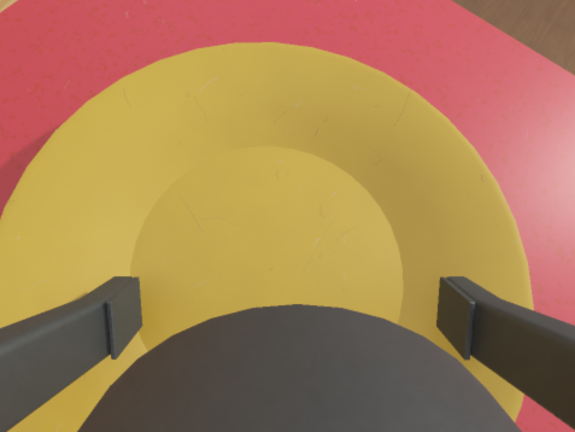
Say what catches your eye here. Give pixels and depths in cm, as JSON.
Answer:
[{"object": "plate", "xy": [251, 208], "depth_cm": 15.2}]

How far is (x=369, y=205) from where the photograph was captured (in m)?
0.16

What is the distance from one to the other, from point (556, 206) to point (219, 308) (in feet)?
0.50

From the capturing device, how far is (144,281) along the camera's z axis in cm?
13.9

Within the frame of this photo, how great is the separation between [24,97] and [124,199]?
0.233 feet

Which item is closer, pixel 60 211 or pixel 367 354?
pixel 367 354

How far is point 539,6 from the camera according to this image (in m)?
1.35

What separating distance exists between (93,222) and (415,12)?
186 millimetres

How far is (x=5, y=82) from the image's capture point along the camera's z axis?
0.535 ft

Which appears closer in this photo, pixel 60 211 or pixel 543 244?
pixel 60 211

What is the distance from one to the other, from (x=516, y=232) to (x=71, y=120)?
0.555ft

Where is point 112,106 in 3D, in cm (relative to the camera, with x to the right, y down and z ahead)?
(-6.7, -4.2, 14.3)

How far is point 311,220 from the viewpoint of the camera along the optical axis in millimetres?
153

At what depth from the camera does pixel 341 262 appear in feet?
0.49

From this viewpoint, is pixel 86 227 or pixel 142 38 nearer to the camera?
pixel 86 227

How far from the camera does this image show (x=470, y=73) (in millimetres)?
189

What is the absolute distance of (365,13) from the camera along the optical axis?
19.4 centimetres

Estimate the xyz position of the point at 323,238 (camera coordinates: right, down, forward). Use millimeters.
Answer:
(14, 9, 151)
